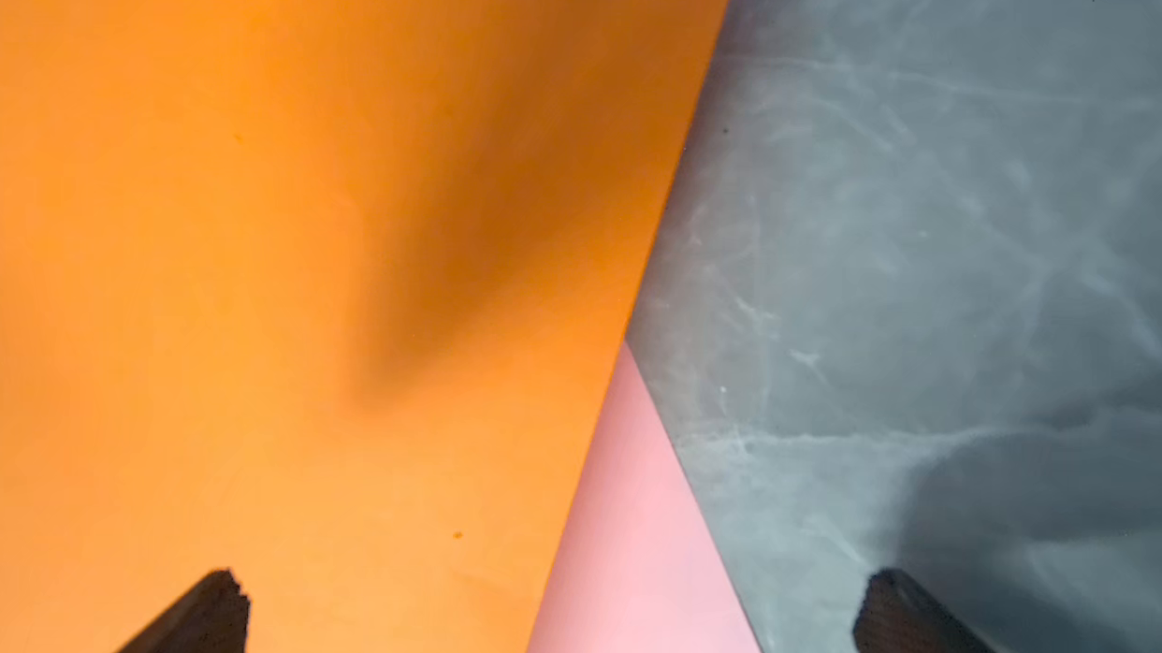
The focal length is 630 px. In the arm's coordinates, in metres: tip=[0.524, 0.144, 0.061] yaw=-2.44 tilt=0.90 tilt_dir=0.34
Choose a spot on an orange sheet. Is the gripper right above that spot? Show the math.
Orange sheet: pixel (257, 136)
Going straight down, the gripper lands at: (735, 492)
Error right in the picture ~ -0.066 m
Error up in the picture ~ 0.065 m
Picture right, in the arm's axes = (cos(yaw), sin(yaw)) = (cos(-2.44), sin(-2.44)) = (-0.764, -0.645)
Picture up, in the arm's axes = (-sin(yaw), cos(yaw)) = (0.645, -0.764)
Move = error right * picture right + error up * picture up = -0.066 * (-0.764, -0.645) + 0.065 * (0.645, -0.764) = (0.092, -0.007) m
Goal = tip + move = (0.524, 0.144) + (0.092, -0.007) = (0.616, 0.137) m
Length of the move = sqrt(0.092**2 + (-0.007)**2) = 0.092 m
Lined up (within 0.02 m)? 0.092 >= 0.02, so no
